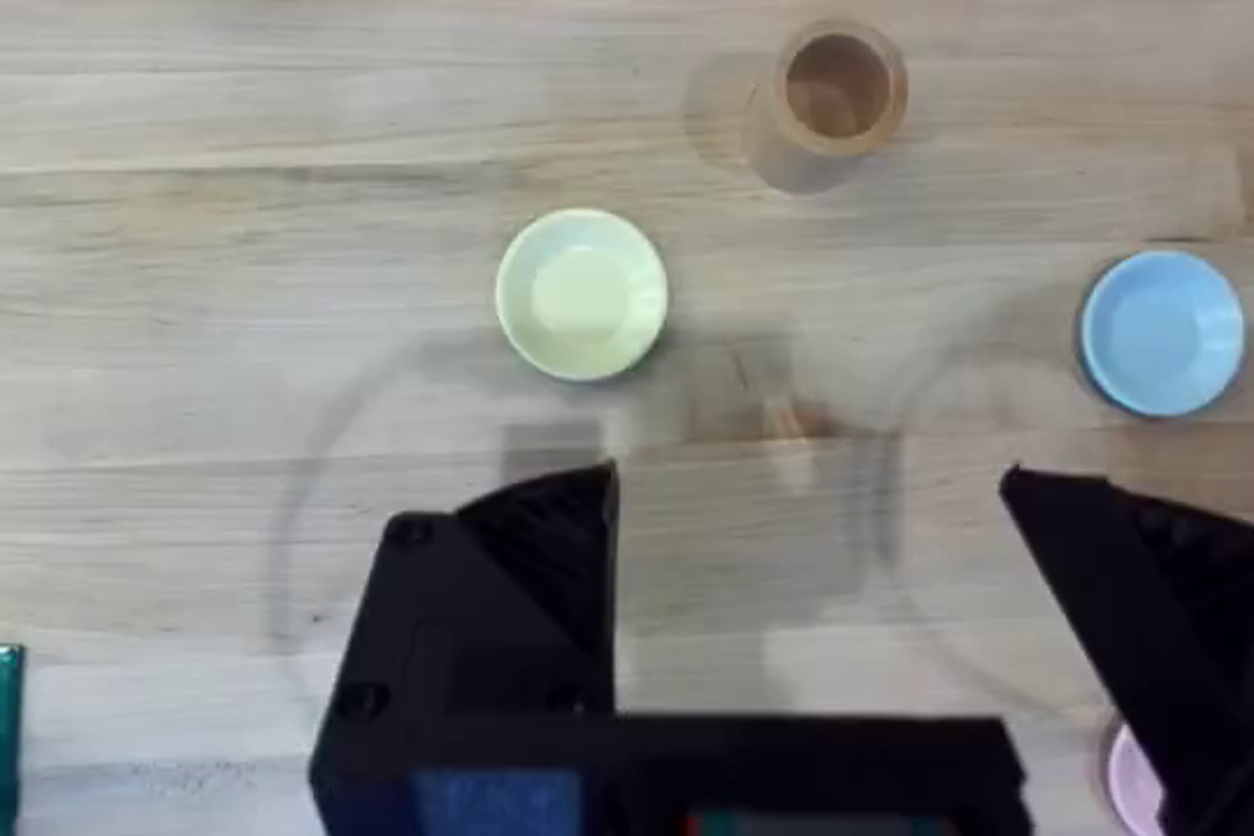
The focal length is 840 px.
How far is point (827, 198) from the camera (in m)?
0.408
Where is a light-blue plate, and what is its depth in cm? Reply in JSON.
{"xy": [1164, 312], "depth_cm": 41.1}
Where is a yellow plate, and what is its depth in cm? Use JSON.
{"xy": [579, 279], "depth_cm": 39.8}
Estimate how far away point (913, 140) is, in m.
0.410
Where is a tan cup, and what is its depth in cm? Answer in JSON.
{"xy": [827, 105], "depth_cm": 39.5}
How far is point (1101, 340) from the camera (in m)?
0.408
